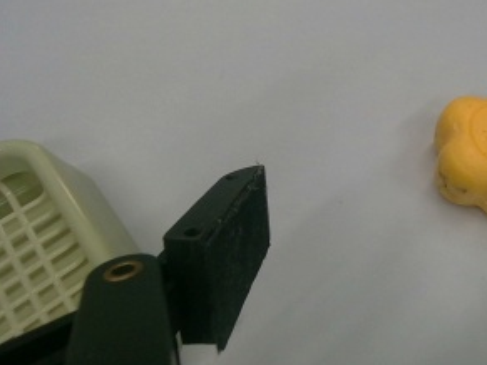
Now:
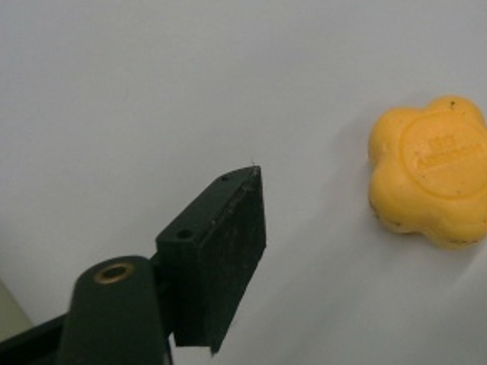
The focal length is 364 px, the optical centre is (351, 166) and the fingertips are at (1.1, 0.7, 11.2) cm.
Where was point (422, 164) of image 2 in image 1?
out of view
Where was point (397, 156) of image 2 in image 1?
[467, 133]
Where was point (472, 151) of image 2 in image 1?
out of view
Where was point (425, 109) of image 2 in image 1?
out of view
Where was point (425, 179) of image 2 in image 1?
out of view
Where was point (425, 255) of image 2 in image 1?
[481, 227]
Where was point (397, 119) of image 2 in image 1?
[466, 105]
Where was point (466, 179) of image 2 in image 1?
out of view
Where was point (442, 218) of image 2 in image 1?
out of view
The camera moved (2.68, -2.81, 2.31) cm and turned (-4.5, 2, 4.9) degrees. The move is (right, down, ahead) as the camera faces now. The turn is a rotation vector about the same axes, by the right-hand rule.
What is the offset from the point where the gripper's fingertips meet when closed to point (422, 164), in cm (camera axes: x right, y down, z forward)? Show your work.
In image 1: out of view, so can't triangulate
Depth ≈ 13.7 cm
Right of the camera = (x - centre x) × depth / focal length = (422 - 351) × 13.7 / 364 = 2.7 cm
Down from the camera = (y - centre y) × depth / focal length = (164 - 166) × 13.7 / 364 = -0.1 cm
From the fingertips = (right, down, depth) - fingertips = (2.7, -0.1, 13.7) - (1.1, 0.7, 11.2) = (1.6, -0.8, 2.5) cm
Between the fingers? no
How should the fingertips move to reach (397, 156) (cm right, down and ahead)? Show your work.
In image 1: (467, 133)
Lens distortion: small
Without the rotation = (467, 133) rotated by (4.5, -2, -4.9) degrees = (450, 95)
Parallax in y = 95 - 156 = -61 px
Pixels from centre = 95 - 166 = -71 px
Depth = (focal length × move down - pixels from centre × move ahead) / parallax = (364 × (-2.81) - (-71) × 2.31) / (-61) = (-1022.84 - (-164.01)) / (-61) = -858.83 / (-61) = 14.1 cm
Right of the camera = (x - centre x) × depth / focal length = (397 - 351) × 14.1 / 364 = 1.8 cm
Down from the camera = (y - centre y) × depth / focal length = (156 - 166) × 14.1 / 364 = -0.4 cm
From the fingertips = (right, down, depth) - fingertips = (1.8, -0.4, 14.1) - (1.1, 0.7, 11.2) = (0.7, -1.1, 2.9) cm
Between the fingers? no
